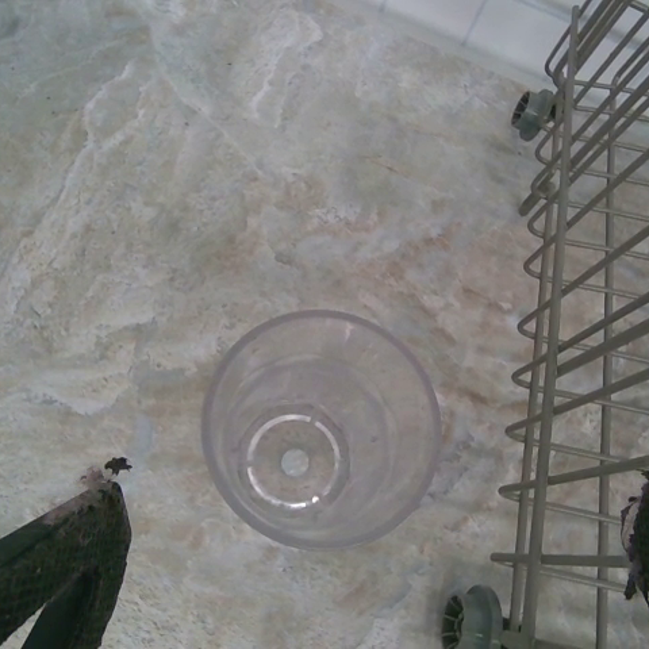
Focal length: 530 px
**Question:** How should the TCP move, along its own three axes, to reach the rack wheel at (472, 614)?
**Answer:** 40 mm right; 142 mm down; 75 mm forward.

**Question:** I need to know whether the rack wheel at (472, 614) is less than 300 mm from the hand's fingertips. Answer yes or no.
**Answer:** Yes.

